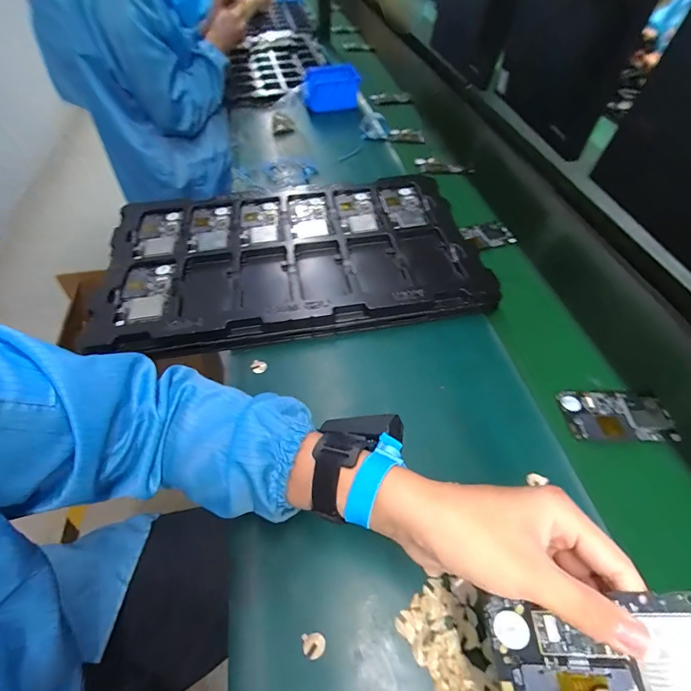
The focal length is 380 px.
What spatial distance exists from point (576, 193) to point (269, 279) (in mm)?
633

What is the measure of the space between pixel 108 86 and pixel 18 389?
1036 mm

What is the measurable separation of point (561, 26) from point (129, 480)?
1003mm

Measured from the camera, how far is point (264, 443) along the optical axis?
292 mm

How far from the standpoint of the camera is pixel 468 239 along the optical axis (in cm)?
66.7

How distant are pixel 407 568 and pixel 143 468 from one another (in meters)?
0.245

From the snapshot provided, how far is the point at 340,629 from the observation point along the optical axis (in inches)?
12.96

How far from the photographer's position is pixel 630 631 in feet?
0.660

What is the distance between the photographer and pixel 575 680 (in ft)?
0.720

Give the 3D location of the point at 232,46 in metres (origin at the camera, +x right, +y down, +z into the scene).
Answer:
(-0.322, -0.849, 1.090)

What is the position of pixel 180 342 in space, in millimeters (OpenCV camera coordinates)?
(-209, -4, 488)

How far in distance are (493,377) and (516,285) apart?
0.196m

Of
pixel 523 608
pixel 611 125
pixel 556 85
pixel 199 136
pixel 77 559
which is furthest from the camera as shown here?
pixel 199 136

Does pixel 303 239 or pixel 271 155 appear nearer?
pixel 303 239

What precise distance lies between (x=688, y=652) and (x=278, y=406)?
28.7cm

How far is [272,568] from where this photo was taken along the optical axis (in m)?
0.351

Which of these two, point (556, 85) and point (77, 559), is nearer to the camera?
point (77, 559)

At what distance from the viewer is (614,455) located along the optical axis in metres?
0.426

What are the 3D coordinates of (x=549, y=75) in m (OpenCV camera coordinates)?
(0.420, -0.557, 0.792)

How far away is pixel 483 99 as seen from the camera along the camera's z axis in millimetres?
849

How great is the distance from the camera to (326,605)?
33.9 centimetres

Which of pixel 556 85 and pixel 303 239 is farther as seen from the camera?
pixel 556 85

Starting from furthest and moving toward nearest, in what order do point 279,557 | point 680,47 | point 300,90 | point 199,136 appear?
point 199,136 > point 300,90 > point 680,47 > point 279,557
